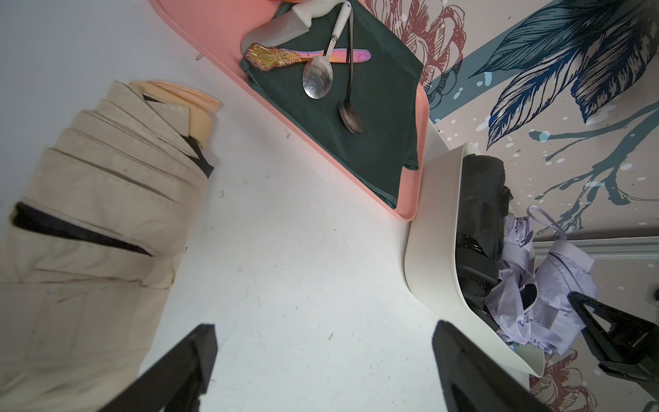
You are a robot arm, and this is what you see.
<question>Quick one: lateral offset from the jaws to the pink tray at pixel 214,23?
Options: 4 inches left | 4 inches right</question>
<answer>4 inches left</answer>
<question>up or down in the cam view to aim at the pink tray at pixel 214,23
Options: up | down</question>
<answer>up</answer>
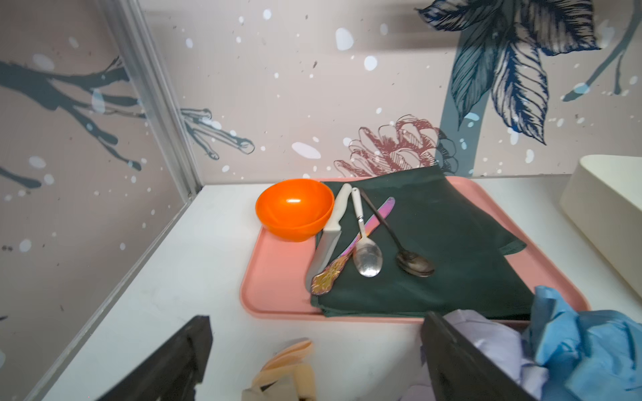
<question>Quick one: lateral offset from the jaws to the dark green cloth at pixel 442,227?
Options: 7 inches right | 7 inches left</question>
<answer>7 inches right</answer>
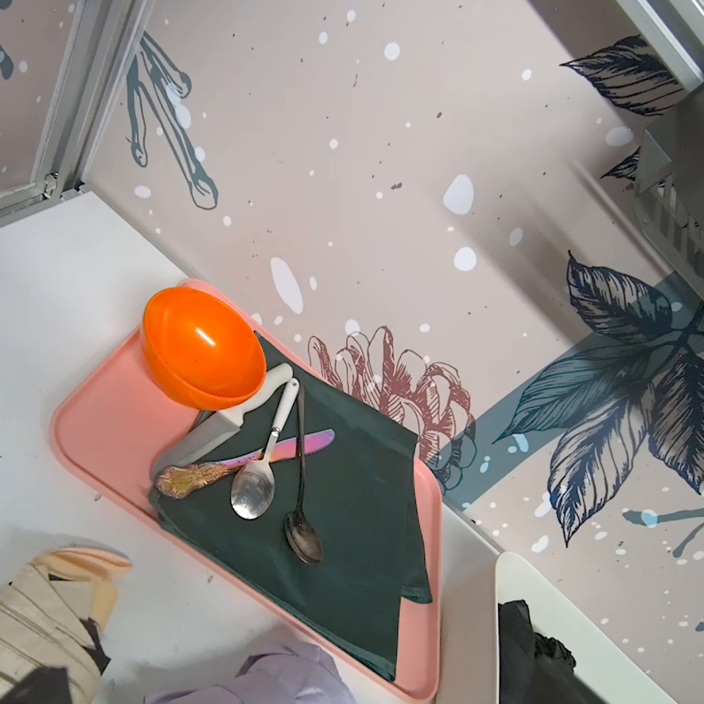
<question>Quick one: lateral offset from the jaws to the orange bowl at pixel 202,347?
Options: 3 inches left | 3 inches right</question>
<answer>3 inches left</answer>
